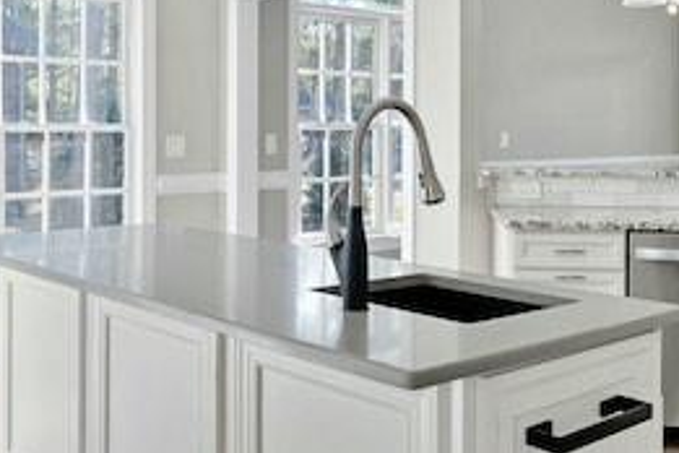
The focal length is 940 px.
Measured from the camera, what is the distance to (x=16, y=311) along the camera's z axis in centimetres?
286

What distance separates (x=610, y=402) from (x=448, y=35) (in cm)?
243

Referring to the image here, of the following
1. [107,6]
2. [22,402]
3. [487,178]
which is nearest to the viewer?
[22,402]

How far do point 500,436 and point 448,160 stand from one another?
2.50 m

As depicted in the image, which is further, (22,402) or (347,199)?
(22,402)

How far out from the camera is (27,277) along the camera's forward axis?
111 inches

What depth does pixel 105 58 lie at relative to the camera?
515 centimetres

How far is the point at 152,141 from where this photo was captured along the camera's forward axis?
17.2 feet

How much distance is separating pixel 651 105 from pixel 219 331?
714 centimetres

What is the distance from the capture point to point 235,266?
2439mm

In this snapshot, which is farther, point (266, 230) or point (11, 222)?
point (266, 230)

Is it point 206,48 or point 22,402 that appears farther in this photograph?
point 206,48

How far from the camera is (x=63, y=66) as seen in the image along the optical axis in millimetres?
4982

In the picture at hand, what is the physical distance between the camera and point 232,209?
5.55 m

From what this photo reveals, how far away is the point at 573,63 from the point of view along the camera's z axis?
7668 mm

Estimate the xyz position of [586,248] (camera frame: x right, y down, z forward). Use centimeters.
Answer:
(102, 8, 387)

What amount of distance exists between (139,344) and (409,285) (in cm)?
67

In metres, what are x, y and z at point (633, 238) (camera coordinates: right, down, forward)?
(1.19, 0.04, 3.80)

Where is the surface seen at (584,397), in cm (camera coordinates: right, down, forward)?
(47, 32, 183)

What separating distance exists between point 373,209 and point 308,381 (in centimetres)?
558

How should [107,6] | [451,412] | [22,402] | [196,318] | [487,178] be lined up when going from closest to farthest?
[451,412] → [196,318] → [22,402] → [487,178] → [107,6]

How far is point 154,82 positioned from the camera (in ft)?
17.1

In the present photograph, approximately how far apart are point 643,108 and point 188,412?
701 centimetres
